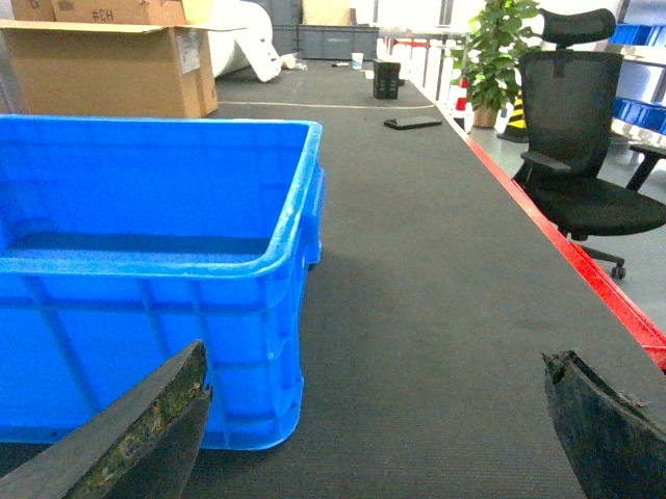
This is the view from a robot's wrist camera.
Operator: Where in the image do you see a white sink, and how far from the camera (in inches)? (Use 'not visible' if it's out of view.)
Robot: not visible
